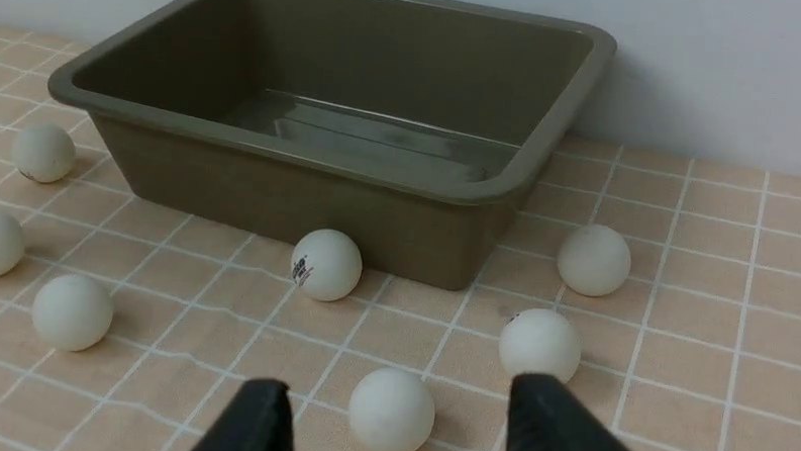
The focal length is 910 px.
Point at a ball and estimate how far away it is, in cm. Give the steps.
Position in the image: (392, 404)
Edges: (351, 400), (431, 427)
Size in the image = sqrt((431 - 351)^2 + (427 - 400)^2) = 84 px
Actual size: about 3.9 cm
Depth = focal length * actual size / size in the image = 910 * 3.9 / 84 = 42.2 cm
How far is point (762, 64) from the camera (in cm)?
59.6
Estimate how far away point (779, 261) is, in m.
0.551
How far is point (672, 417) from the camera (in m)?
0.451
